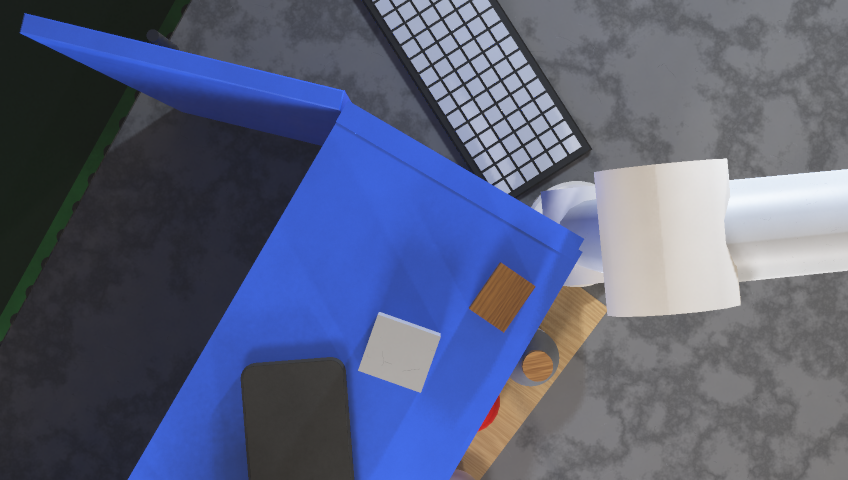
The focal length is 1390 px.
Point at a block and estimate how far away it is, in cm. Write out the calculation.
Pixel: (502, 297)
Edges: (486, 320), (517, 274)
Apparent size = √((517 - 486)² + (320 - 274)²) = 55 px
Real size ≈ 3.8 cm
Depth = focal length × real size / apparent size = 1390 × 3.8 / 55 = 96.0 cm
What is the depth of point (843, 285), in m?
1.60
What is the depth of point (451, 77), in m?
1.58
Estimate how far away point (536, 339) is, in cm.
143.7
